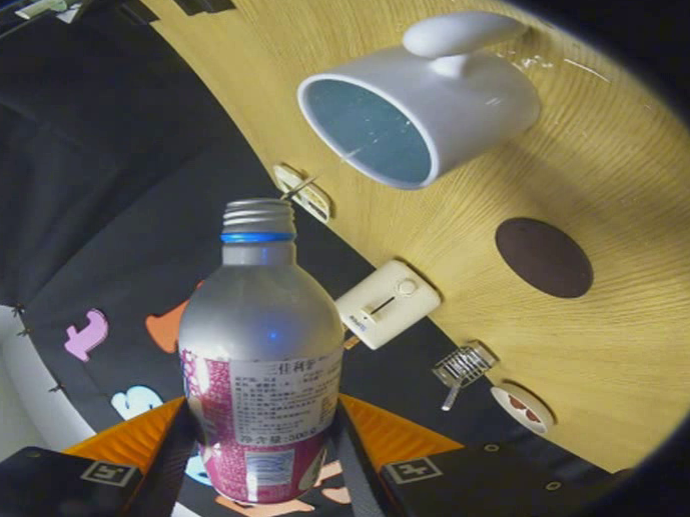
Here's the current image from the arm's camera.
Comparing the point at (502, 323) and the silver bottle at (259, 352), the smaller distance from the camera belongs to the silver bottle at (259, 352).
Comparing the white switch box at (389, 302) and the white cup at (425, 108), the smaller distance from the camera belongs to the white cup.
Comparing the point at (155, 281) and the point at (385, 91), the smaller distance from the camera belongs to the point at (385, 91).
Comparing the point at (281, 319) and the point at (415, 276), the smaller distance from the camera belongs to the point at (281, 319).
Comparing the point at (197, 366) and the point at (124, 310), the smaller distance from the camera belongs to the point at (197, 366).
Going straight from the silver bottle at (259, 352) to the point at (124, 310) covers one hundred two centimetres.
